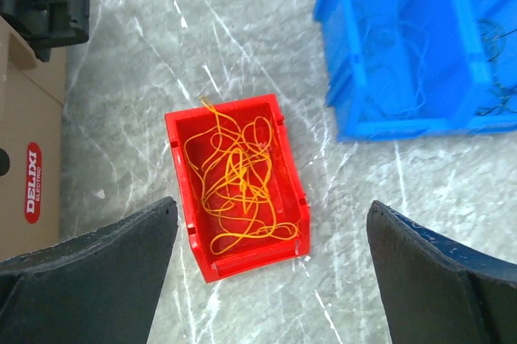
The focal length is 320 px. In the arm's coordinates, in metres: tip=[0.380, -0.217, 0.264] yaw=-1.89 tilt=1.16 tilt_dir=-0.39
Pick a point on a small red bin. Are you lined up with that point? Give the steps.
Small red bin: at (254, 253)
Where the gripper would land, going straight down: (247, 235)
Error right in the image ~ 0.008 m
Error up in the image ~ -0.020 m
Image right, in the arm's axes = (cos(yaw), sin(yaw)) = (cos(-1.89), sin(-1.89)) = (-0.314, -0.949)
Image up, in the arm's axes = (-sin(yaw), cos(yaw)) = (0.949, -0.314)
Move = error right * image right + error up * image up = 0.008 * (-0.314, -0.949) + (-0.020) * (0.949, -0.314) = (-0.021, -0.001) m
New position = tip + move = (0.380, -0.217) + (-0.021, -0.001) = (0.359, -0.218) m
Distance to move = sqrt((-0.021)**2 + (-0.001)**2) = 0.021 m
Lined up (within 0.02 m)? 0.021 >= 0.02, so no
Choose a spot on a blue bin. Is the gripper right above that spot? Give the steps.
Blue bin: at (455, 61)
Where the gripper would land, going straight down: (247, 235)
Error right in the image ~ 0.235 m
Error up in the image ~ 0.205 m
Image right, in the arm's axes = (cos(yaw), sin(yaw)) = (cos(-1.89), sin(-1.89)) = (-0.314, -0.949)
Image up, in the arm's axes = (-sin(yaw), cos(yaw)) = (0.949, -0.314)
Move = error right * image right + error up * image up = 0.235 * (-0.314, -0.949) + 0.205 * (0.949, -0.314) = (0.121, -0.287) m
New position = tip + move = (0.380, -0.217) + (0.121, -0.287) = (0.501, -0.504) m
Distance to move = sqrt(0.121**2 + (-0.287)**2) = 0.311 m
Lined up (within 0.02 m)? 0.311 >= 0.02, so no
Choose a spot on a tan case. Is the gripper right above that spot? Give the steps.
Tan case: at (18, 84)
Where the gripper would land, going straight down: (247, 235)
Error right in the image ~ -0.215 m
Error up in the image ~ 0.123 m
Image right, in the arm's axes = (cos(yaw), sin(yaw)) = (cos(-1.89), sin(-1.89)) = (-0.314, -0.949)
Image up, in the arm's axes = (-sin(yaw), cos(yaw)) = (0.949, -0.314)
Move = error right * image right + error up * image up = -0.215 * (-0.314, -0.949) + 0.123 * (0.949, -0.314) = (0.184, 0.165) m
New position = tip + move = (0.380, -0.217) + (0.184, 0.165) = (0.564, -0.052) m
Distance to move = sqrt(0.184**2 + 0.165**2) = 0.247 m
Lined up (within 0.02 m)? 0.247 >= 0.02, so no
